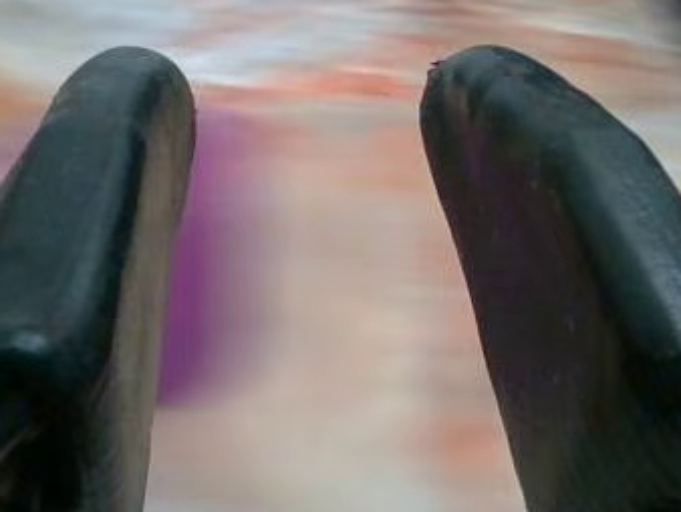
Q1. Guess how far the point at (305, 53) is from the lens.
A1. 528 mm

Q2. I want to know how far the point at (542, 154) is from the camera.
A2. 70 mm

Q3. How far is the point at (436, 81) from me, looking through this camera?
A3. 99 mm

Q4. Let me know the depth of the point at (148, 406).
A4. 72 mm

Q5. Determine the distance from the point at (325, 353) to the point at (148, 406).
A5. 229 mm

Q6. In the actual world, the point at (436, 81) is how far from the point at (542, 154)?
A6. 32 mm

